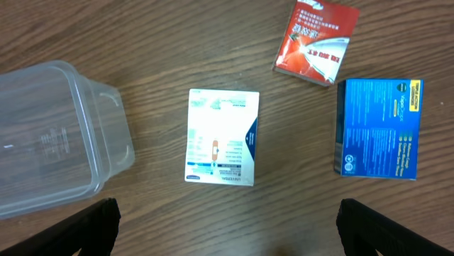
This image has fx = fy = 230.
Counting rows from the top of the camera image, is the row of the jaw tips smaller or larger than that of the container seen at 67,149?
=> larger
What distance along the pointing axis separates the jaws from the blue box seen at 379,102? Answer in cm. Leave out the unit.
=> 17.4
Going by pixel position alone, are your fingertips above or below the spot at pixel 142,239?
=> above
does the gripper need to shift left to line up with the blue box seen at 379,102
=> no
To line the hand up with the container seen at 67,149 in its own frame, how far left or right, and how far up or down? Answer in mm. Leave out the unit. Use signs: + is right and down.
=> -223, 91
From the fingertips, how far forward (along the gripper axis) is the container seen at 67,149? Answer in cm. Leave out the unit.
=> 20.6
